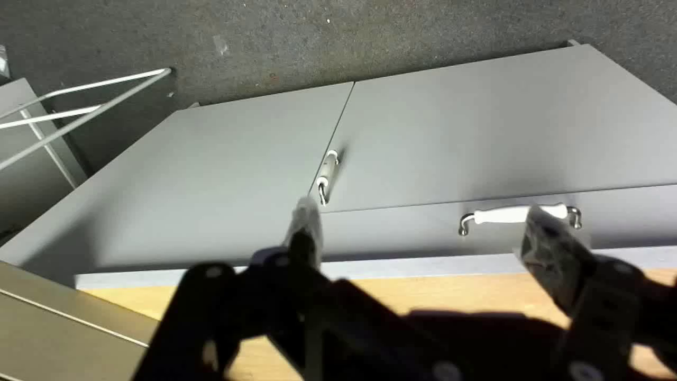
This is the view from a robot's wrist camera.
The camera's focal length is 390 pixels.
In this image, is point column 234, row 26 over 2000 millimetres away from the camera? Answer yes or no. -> No
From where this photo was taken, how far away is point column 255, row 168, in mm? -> 728 millimetres
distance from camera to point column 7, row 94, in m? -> 1.358 metres
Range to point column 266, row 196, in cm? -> 63.8 centimetres
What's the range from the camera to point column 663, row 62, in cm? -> 100.5 centimetres
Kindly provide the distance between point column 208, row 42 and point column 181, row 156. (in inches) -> 20.8 inches
